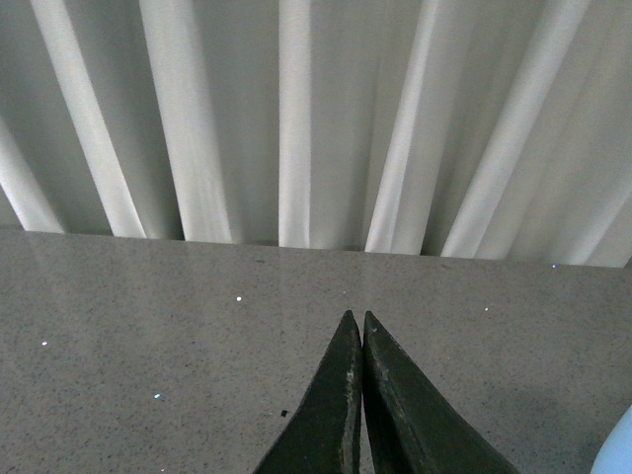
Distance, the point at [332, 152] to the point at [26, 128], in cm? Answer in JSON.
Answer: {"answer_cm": 43.4}
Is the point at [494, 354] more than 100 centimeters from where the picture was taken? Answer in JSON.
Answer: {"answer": false}
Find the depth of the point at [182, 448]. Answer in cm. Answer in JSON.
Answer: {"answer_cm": 35.6}
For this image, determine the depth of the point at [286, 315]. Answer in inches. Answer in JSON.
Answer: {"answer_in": 19.7}
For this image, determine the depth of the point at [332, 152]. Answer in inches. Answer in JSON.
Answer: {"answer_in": 20.8}
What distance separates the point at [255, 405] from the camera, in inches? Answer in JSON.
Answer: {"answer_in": 15.5}
